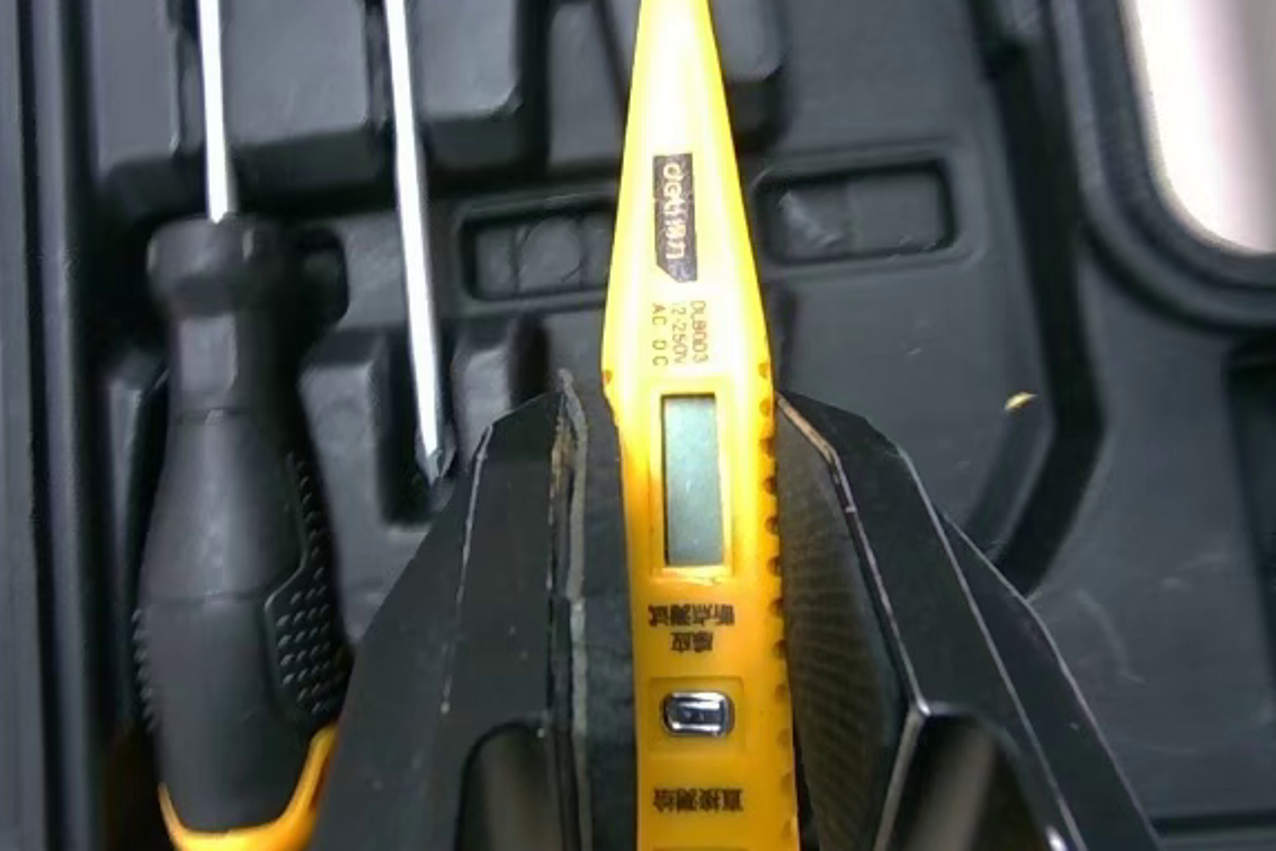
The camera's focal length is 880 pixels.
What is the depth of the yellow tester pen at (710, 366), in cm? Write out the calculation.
Actual span ≈ 1.8 cm
Endpoints: (604, 374), (769, 363)
Span in the image = √((769 − 604)² + (374 − 363)²) = 165 px
Depth = focal length × actual span ÷ span in the image = 880 × 1.8 ÷ 165 = 9.6 cm
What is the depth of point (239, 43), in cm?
11.6
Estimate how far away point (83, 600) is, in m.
0.107
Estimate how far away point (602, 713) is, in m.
0.063
